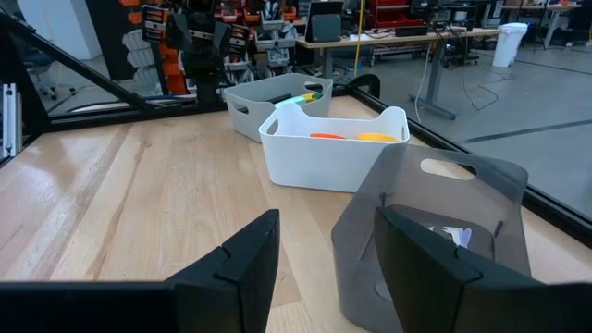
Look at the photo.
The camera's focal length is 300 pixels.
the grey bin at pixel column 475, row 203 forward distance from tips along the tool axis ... 0.198 m.
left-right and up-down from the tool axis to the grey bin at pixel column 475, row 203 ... Right 0.185 m, down 0.097 m.
